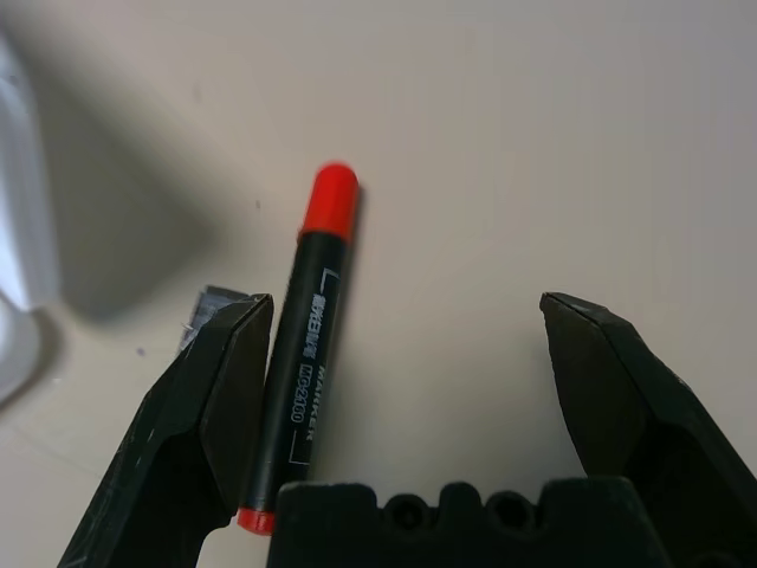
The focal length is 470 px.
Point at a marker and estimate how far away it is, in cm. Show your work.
Position in the image: (298, 369)
Edge pixels: (265, 533), (340, 165)
Span in pixels = √((340 - 265)² + (533 - 165)²) = 376 px
True span ≈ 12.0 cm
Depth = focal length · true span / span in pixels = 470 · 12.0 / 376 = 15.0 cm
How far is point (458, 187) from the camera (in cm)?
19.0
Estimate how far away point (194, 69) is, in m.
0.20
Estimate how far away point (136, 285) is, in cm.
16.5
